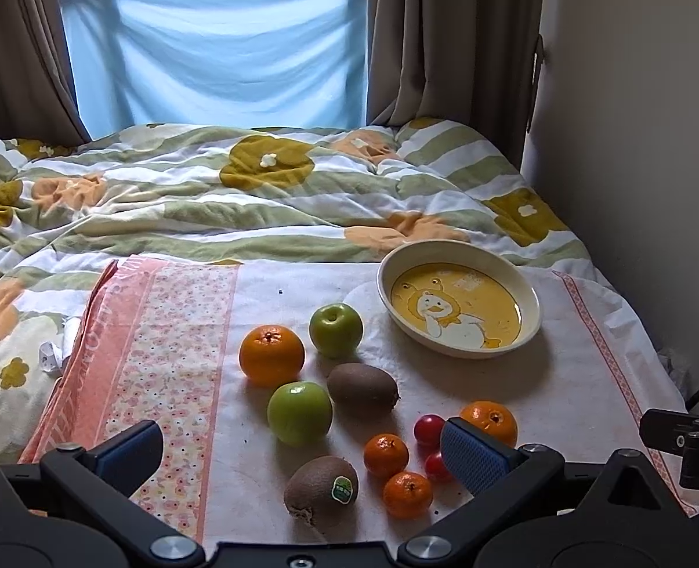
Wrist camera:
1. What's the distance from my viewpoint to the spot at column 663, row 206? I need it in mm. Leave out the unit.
861
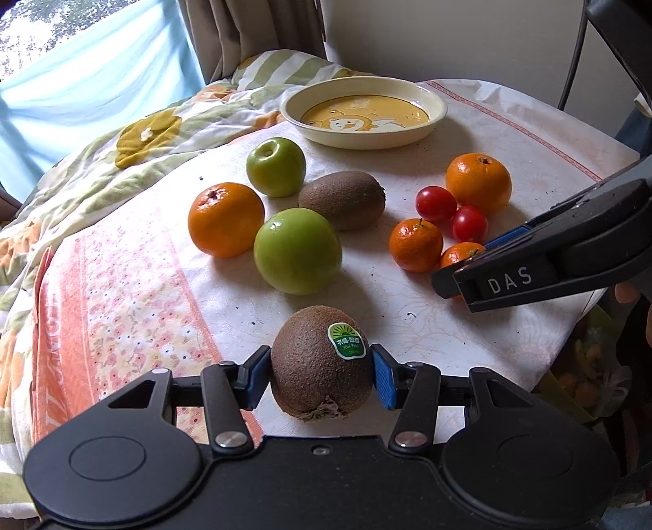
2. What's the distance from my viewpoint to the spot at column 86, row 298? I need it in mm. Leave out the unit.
230
